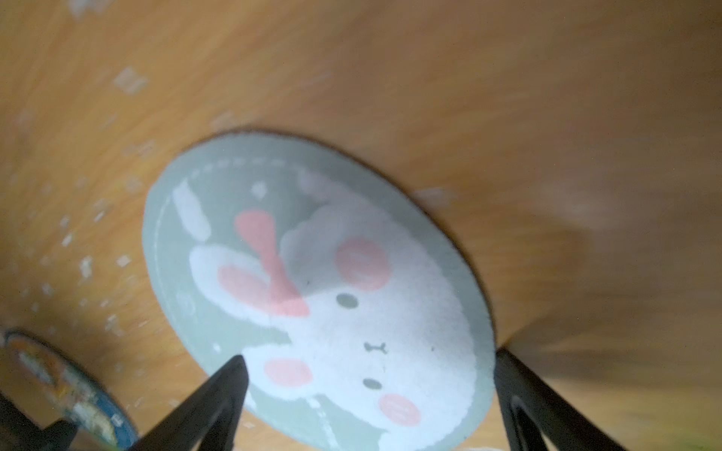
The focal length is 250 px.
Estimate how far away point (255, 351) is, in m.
0.13
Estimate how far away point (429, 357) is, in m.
0.10
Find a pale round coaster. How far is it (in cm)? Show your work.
Location: (304, 271)
Edges: (171, 162), (471, 432)
Apparent size = √((471 − 171)² + (432 − 162)²) = 404 px
Physical size ≈ 16.4 cm
Depth = focal length × physical size / apparent size = 250 × 16.4 / 404 = 10.1 cm
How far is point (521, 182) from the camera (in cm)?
6.7
